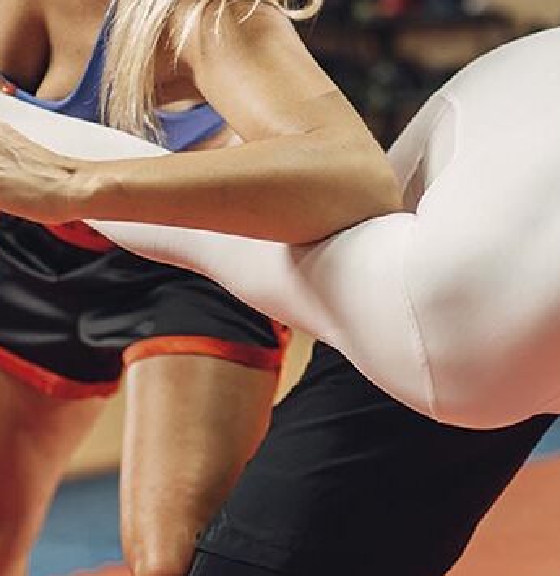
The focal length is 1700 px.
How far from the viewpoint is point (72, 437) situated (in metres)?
2.14

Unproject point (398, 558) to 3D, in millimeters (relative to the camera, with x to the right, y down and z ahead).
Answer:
(105, 240, 1511)

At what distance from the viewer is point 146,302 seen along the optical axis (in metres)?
1.94

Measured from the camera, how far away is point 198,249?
1498 millimetres

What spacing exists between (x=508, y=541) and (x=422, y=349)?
8.88 feet

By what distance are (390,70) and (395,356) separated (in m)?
6.34

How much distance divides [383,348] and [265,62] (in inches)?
14.4

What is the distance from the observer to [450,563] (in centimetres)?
157

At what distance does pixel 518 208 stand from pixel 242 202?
24cm

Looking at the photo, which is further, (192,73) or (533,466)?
(533,466)

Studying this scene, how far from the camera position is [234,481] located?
179cm

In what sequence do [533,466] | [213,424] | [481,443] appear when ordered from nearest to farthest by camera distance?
[481,443]
[213,424]
[533,466]

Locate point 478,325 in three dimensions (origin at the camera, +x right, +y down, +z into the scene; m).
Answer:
(0.15, 0.03, 1.28)

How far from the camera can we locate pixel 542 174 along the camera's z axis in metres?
1.29

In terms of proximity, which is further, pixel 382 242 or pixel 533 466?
pixel 533 466

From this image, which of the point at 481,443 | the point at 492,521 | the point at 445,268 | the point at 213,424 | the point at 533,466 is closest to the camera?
the point at 445,268

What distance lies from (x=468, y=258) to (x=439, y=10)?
6.91 m

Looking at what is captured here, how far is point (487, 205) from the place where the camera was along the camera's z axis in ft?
4.25

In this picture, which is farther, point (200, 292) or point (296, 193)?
point (200, 292)

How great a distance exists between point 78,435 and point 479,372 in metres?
0.96

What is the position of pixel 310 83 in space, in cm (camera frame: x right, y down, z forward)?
(3, -19, 157)

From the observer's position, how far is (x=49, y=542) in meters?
4.18

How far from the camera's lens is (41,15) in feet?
6.35
